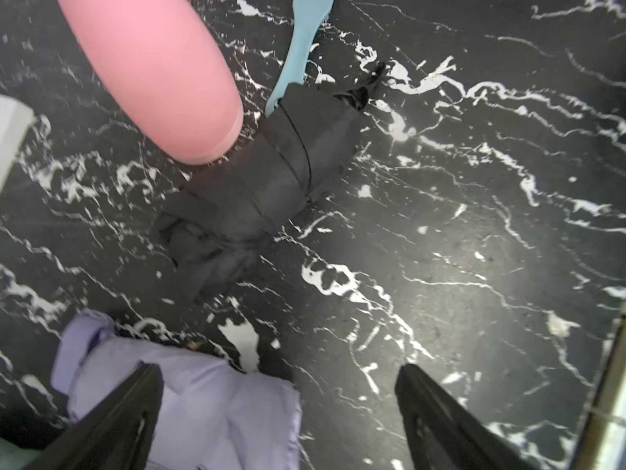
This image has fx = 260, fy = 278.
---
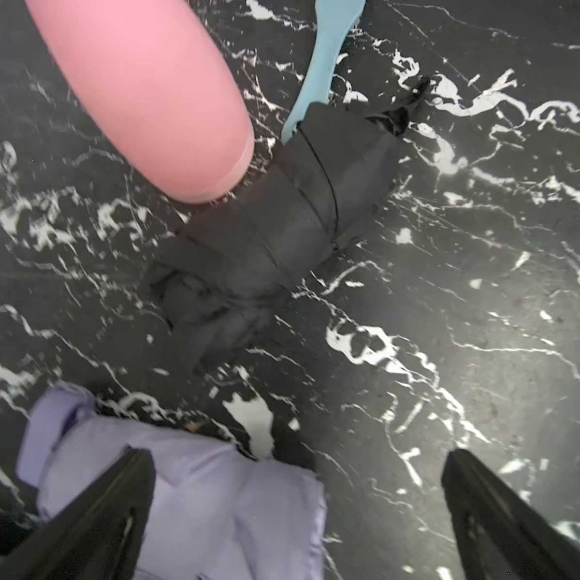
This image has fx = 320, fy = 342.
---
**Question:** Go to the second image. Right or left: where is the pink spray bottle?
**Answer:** left

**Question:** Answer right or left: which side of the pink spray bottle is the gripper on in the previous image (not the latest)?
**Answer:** right

